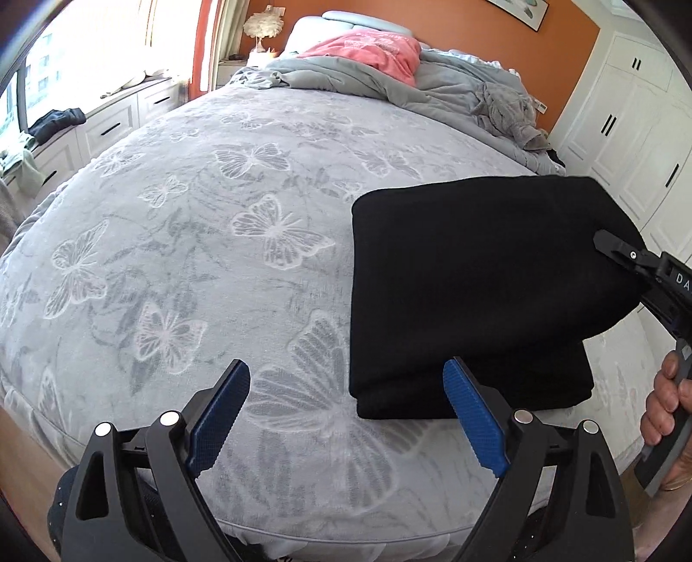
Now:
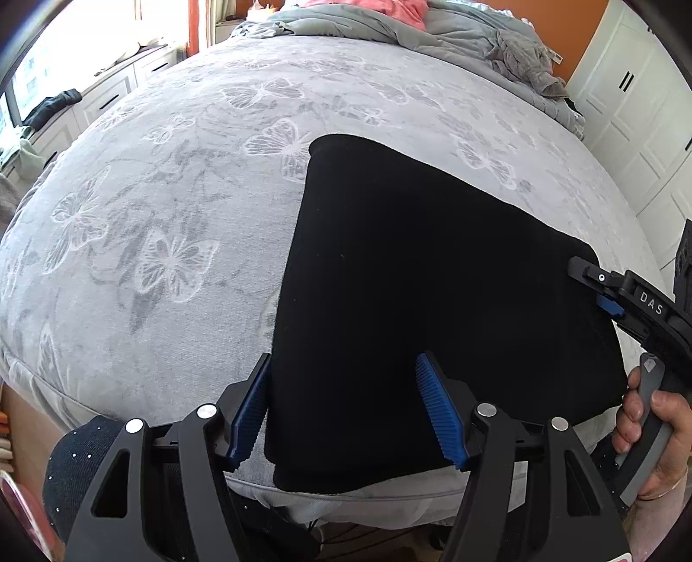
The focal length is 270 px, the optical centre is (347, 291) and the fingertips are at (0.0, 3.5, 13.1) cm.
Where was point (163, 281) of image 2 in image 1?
[159, 353]
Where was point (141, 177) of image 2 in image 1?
[137, 243]
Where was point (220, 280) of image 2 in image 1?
[208, 358]
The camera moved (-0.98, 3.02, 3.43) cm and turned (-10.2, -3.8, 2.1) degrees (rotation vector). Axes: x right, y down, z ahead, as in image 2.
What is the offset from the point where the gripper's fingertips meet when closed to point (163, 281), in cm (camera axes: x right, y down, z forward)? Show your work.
Match in image 1: (159, 353)
Lens distortion: too large to triangulate
Depth: about 15.8 cm
Right of the camera: about -13.0 cm
Down from the camera: about -0.7 cm
Offset = (right, down, depth) - fingertips = (-13.0, -0.7, 15.8) - (0.0, 3.5, 13.1) = (-13.0, -4.2, 2.7) cm
Would closing now pinch that exact spot? no
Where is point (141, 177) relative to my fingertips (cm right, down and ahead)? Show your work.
Match in image 1: (137, 243)
Lens distortion: too large to triangulate
Depth: about 19.6 cm
Right of the camera: about -21.1 cm
Down from the camera: about -11.6 cm
Offset = (right, down, depth) - fingertips = (-21.1, -11.6, 19.6) - (0.0, 3.5, 13.1) = (-21.1, -15.1, 6.5) cm
Would closing now pinch that exact spot? no
